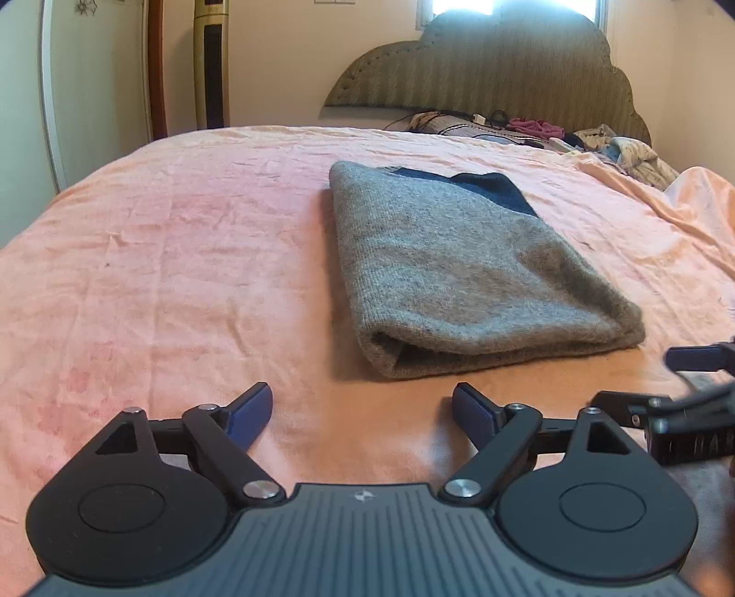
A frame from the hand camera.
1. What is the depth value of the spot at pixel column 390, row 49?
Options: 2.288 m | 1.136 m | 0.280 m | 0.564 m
1.136 m
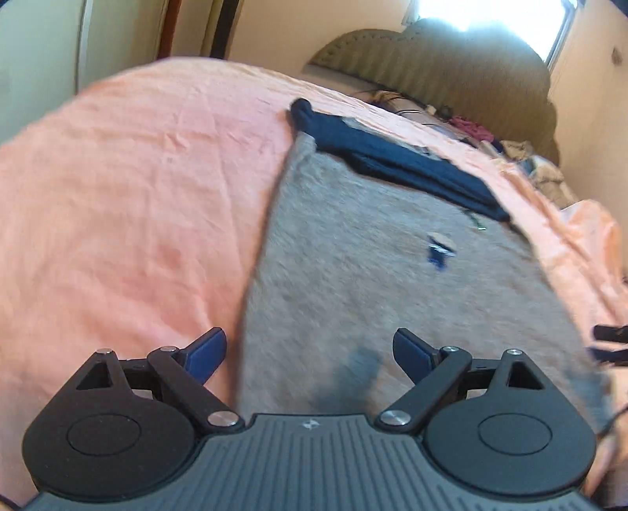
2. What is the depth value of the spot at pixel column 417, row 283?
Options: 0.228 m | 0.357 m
0.228 m
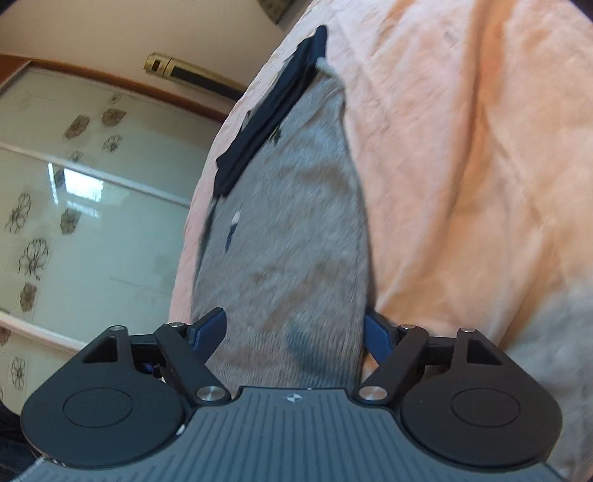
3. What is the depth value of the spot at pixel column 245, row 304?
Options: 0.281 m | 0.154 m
0.281 m
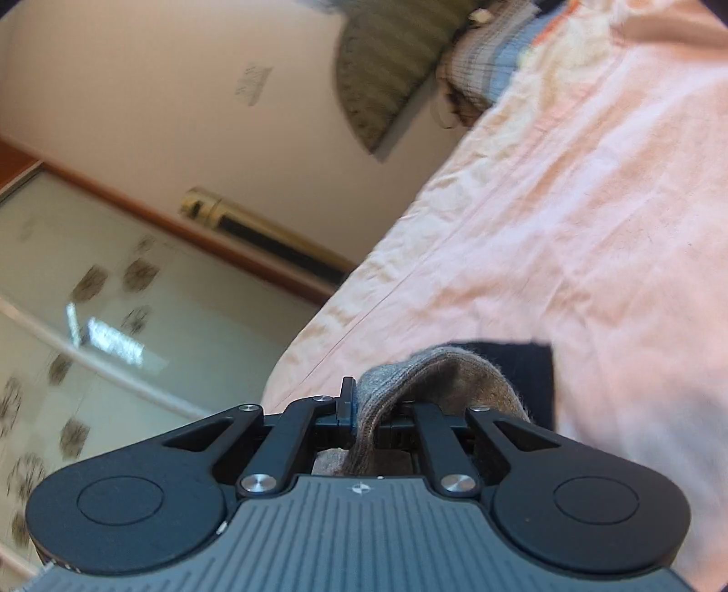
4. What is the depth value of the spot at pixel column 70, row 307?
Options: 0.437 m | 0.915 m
0.915 m
